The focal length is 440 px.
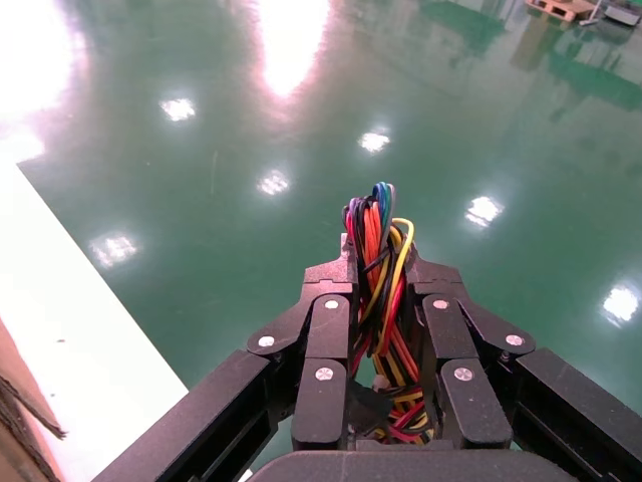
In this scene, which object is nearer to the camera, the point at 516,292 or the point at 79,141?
the point at 516,292

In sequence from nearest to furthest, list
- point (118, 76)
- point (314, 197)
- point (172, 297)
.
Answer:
point (172, 297) < point (314, 197) < point (118, 76)

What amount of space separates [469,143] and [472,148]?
4.3cm

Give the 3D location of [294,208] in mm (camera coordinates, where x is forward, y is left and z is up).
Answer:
(1783, 105, 131)

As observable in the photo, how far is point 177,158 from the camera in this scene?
1904 millimetres

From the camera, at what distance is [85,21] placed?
2.66 meters

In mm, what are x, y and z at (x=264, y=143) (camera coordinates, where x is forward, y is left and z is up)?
(2081, 263, 459)

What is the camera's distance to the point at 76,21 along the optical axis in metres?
2.64

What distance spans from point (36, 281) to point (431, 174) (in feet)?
5.33

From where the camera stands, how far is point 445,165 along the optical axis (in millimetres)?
1974

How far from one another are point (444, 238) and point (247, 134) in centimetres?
107.8

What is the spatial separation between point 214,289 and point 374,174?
3.034 feet

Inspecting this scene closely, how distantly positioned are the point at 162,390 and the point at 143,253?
1065 millimetres

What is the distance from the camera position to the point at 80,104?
2.07m

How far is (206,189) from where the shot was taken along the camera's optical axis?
1.78 m

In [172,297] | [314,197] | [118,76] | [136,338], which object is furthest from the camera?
[118,76]

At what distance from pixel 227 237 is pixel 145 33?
177.2 cm

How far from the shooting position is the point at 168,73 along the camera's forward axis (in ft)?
7.90

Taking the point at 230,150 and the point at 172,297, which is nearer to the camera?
the point at 172,297

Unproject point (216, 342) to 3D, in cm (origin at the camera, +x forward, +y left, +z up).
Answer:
(129.3, 30.4, -29.8)

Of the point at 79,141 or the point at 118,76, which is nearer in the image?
the point at 79,141

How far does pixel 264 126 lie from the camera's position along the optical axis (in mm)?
2186

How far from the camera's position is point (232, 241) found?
1598 millimetres
